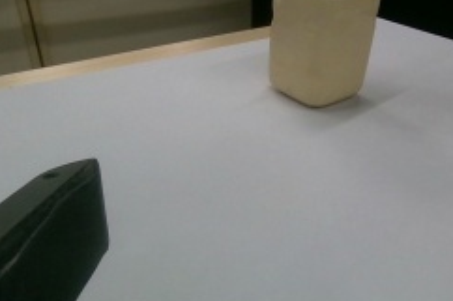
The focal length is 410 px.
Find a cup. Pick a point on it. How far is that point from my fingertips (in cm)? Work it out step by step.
Where the fingertips would meet: pixel (293, 172), depth ≈ 11.4 cm
Cup: pixel (322, 38), depth ≈ 36.6 cm
Forward = object depth - fingertip depth = 36.6 - 11.4 = 25.2 cm
Right of the fingertips ≈ 4.8 cm
Down from the fingertips ≈ -10.5 cm
Straight-line distance = √(forward² + right² + down²) = √(25.2² + 4.8² + (-10.5)²) = 27.7 cm
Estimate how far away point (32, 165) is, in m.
0.30
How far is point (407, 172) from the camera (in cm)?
32.2
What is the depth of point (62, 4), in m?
1.39
